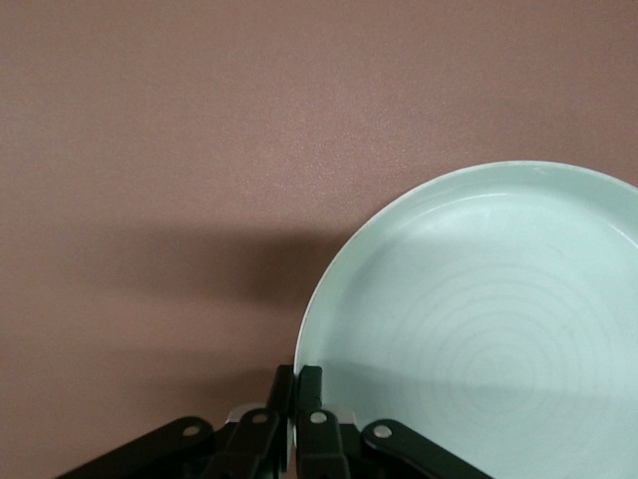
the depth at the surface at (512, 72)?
~160 mm
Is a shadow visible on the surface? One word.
Yes
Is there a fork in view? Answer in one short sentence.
No, there is no fork in view.
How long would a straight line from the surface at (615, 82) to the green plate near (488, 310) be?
~109 mm
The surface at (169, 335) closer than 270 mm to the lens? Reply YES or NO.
YES
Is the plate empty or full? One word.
Empty
